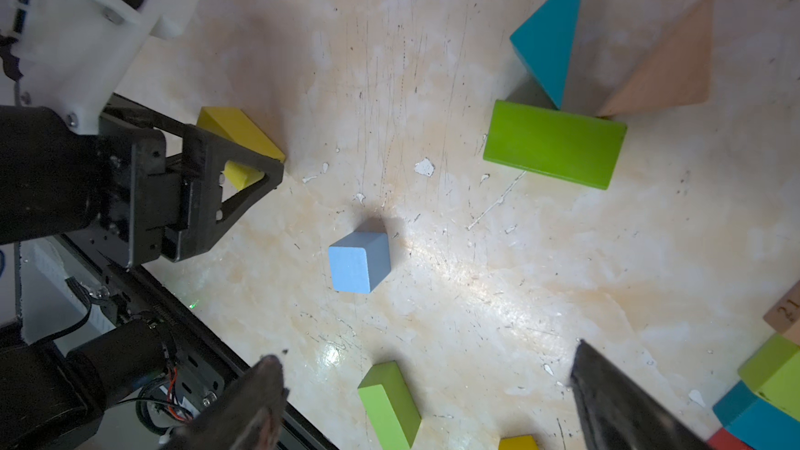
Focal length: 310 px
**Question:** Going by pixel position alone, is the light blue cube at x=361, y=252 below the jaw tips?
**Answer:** No.

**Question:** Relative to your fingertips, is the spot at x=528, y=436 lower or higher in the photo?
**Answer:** In the photo, the spot at x=528, y=436 appears lower than the fingertips.

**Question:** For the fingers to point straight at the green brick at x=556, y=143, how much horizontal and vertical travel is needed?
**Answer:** Shift 6.1cm right and 4.1cm up.

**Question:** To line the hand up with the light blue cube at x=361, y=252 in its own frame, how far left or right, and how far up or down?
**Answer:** It's 4.5cm left and 3.3cm down.

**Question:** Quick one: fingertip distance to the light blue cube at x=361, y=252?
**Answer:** 11.4cm from the fingertips.

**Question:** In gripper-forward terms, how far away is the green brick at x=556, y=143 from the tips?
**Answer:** Around 8.2cm to go.

